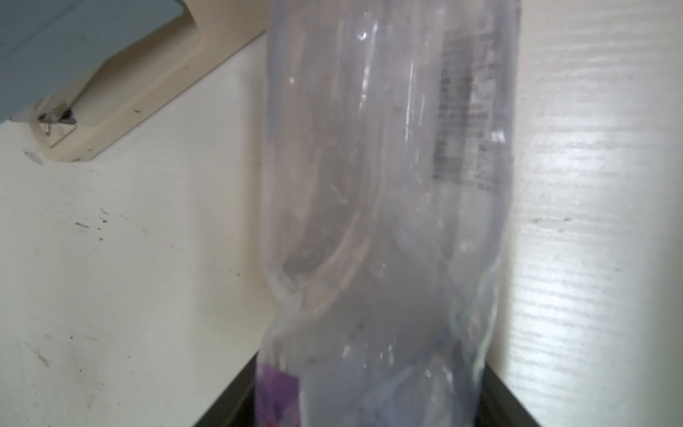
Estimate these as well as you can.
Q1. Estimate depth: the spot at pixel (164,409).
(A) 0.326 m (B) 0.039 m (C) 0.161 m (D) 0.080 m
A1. (C) 0.161 m

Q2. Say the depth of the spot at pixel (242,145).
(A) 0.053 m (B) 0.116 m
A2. (B) 0.116 m

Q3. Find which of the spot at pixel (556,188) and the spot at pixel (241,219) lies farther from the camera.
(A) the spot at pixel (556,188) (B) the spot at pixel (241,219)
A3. (B) the spot at pixel (241,219)

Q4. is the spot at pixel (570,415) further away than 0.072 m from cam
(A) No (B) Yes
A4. (B) Yes

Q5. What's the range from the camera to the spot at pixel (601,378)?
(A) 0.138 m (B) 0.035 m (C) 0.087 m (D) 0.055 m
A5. (C) 0.087 m

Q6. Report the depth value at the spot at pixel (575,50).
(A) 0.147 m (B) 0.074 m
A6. (B) 0.074 m

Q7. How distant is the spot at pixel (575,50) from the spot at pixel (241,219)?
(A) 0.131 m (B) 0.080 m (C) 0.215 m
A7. (A) 0.131 m

